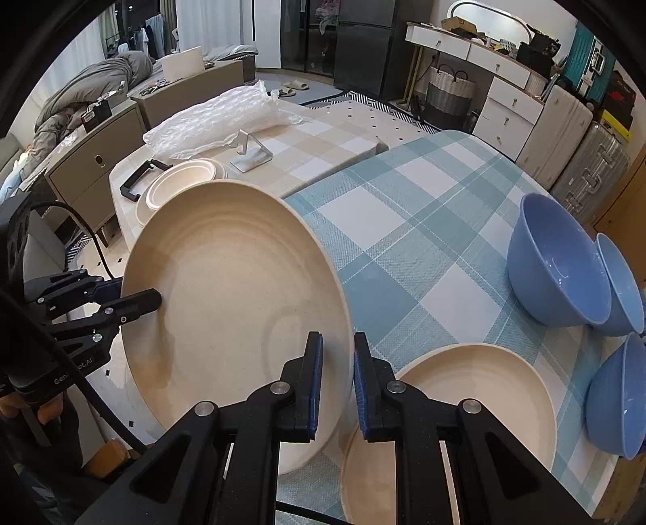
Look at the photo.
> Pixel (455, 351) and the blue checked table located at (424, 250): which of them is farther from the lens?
The blue checked table located at (424, 250) sits farther back.
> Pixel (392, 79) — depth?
I'd estimate 58.1 in.
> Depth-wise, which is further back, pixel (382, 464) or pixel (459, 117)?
pixel (459, 117)
